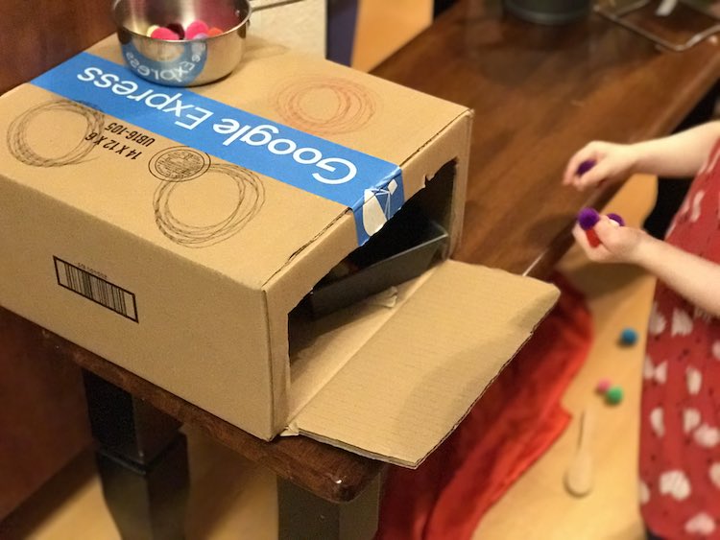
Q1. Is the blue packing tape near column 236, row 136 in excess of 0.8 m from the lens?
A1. Yes

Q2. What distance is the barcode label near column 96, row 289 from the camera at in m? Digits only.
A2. 1.2

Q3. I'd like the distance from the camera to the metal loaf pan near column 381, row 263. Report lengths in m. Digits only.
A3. 1.3

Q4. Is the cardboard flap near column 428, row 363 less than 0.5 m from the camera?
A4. No

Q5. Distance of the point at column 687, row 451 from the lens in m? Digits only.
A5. 1.5

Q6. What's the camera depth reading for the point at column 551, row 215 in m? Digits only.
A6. 1.5

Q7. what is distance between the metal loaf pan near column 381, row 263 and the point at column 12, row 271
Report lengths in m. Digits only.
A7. 0.3

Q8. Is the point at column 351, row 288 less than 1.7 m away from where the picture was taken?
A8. Yes

